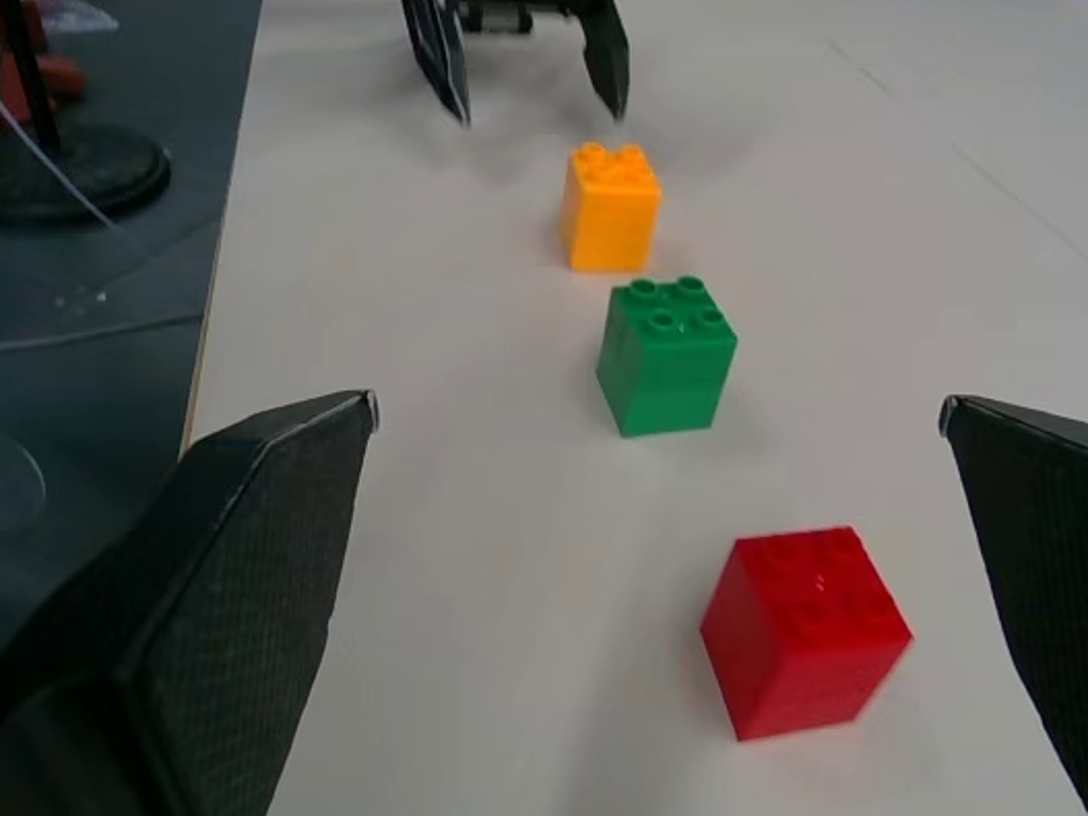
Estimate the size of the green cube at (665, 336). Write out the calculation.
True size ≈ 4.7 cm
Edge pixels: (661, 282), (672, 432)
Apparent size = √((672 − 661)² + (432 − 282)²) = 150 px
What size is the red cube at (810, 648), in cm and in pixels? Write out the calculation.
True size ≈ 4.6 cm
Edge pixels: (771, 535), (837, 724)
Apparent size = √((837 − 771)² + (724 − 535)²) = 200 px
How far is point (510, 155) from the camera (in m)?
0.376
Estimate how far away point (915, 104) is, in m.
0.531
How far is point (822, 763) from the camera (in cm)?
18.3
